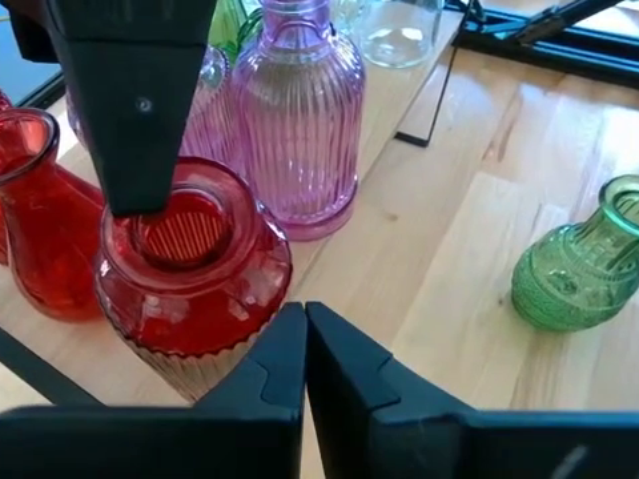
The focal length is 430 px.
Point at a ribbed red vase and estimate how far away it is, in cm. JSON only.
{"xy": [191, 288], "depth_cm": 10.6}
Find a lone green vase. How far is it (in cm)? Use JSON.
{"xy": [595, 253], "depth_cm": 28.1}
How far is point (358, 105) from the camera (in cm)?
19.6
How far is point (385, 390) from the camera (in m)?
0.06
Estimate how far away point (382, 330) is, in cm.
36.6
